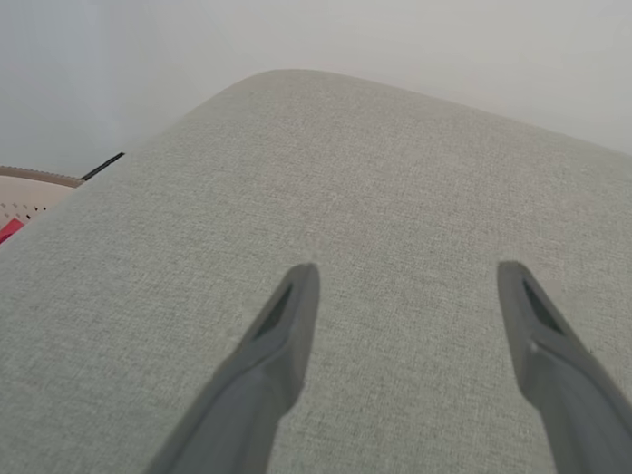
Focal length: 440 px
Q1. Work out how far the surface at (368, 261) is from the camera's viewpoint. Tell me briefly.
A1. About 26.3 cm.

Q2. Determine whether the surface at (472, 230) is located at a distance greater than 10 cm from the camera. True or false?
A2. True

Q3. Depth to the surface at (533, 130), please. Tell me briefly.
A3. That's 43.4 cm.

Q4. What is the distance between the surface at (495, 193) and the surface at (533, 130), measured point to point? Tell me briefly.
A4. Best guess: 17.0 cm.

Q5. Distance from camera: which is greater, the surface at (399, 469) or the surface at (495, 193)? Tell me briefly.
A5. The surface at (495, 193), I'd say.

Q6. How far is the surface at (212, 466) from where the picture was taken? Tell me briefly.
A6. 6.8 cm or so.

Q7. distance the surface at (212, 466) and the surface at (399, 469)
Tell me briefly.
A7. About 14.3 cm apart.

